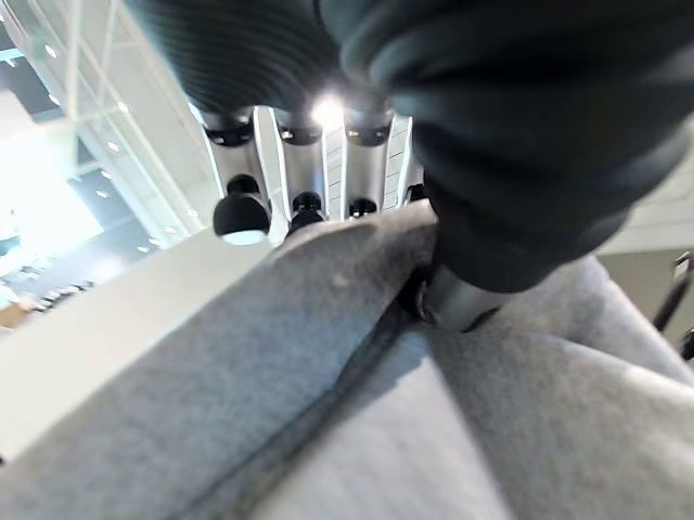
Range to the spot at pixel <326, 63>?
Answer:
8 cm
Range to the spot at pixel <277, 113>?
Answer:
12 cm
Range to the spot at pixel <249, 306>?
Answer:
6 cm
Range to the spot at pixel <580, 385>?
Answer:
6 cm
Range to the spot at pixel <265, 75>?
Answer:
9 cm
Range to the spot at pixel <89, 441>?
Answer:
5 cm
